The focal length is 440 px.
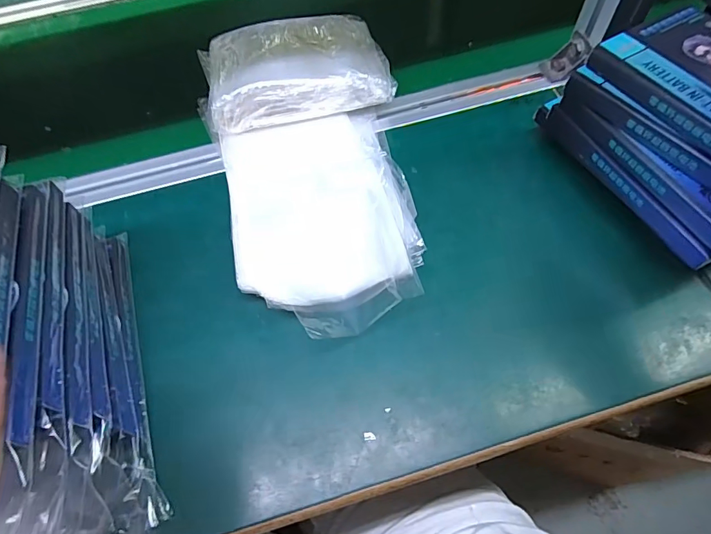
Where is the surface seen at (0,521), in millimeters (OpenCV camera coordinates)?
(-160, 115, 196)

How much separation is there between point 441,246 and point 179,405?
0.23m

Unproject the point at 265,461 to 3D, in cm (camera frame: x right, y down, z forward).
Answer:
(-5.9, 12.9, 29.0)

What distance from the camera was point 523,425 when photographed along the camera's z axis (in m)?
0.29

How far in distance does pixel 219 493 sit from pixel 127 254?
8.12 inches

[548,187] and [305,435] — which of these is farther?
[548,187]

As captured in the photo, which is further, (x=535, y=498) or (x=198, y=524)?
(x=535, y=498)

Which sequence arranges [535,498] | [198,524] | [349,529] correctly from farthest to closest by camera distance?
1. [535,498]
2. [349,529]
3. [198,524]

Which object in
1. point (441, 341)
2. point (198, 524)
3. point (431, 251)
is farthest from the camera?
point (431, 251)

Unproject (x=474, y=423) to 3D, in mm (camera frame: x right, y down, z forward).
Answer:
(80, 104, 295)

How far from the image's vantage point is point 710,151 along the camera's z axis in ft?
0.94

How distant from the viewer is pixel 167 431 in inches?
11.63

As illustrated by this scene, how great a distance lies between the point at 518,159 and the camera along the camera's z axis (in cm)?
40.9

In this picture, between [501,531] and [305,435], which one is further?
[501,531]

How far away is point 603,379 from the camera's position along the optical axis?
1.012 ft

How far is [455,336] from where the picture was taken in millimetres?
330

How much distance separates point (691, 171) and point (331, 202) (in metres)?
0.26

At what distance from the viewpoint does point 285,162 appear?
405mm

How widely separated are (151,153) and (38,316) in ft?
1.01

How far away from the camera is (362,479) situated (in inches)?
11.10

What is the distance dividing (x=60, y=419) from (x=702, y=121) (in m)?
0.42

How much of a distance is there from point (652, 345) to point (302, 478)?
0.863ft

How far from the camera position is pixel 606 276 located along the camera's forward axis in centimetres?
34.1
